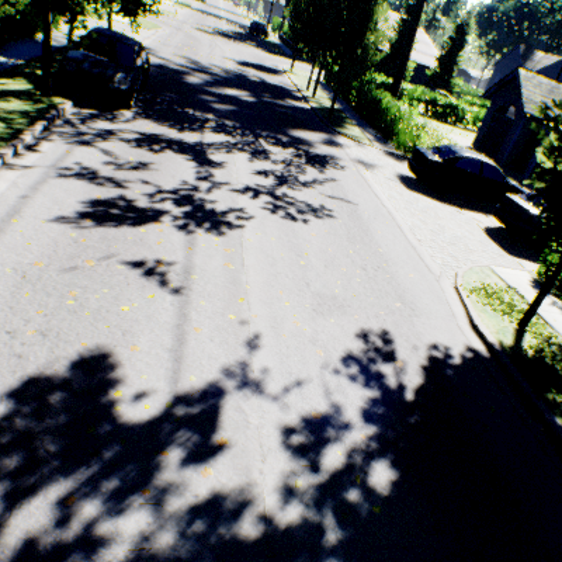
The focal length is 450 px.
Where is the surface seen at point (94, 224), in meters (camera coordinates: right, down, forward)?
(-3.08, -0.96, 8.03)

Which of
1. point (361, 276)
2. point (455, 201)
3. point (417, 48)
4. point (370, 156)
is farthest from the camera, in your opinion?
point (417, 48)

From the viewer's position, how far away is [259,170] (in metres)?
12.7

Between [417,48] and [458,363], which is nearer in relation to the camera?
[458,363]

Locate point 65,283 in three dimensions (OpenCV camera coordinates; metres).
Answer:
(-2.86, 0.03, 6.47)

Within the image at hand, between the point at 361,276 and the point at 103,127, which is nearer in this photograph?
the point at 361,276

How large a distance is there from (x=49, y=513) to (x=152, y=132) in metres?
11.1

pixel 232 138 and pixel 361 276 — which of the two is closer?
pixel 361 276

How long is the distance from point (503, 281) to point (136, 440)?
9.03 metres

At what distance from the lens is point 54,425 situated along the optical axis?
458 cm

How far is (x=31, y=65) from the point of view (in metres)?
15.1

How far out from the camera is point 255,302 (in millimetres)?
7169

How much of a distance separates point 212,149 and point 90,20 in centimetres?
2023

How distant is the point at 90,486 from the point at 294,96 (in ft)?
82.6

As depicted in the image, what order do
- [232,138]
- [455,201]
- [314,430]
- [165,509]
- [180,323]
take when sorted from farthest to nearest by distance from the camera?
1. [455,201]
2. [232,138]
3. [180,323]
4. [314,430]
5. [165,509]

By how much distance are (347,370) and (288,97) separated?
2178cm

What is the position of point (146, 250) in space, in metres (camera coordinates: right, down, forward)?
(-2.15, -0.50, 7.70)

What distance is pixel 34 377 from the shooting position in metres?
5.01

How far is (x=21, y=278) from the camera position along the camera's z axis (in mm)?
6318

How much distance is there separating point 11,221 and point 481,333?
809 centimetres

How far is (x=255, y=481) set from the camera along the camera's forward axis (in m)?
4.51

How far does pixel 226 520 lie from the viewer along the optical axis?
4121 millimetres

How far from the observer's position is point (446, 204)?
15.1 meters
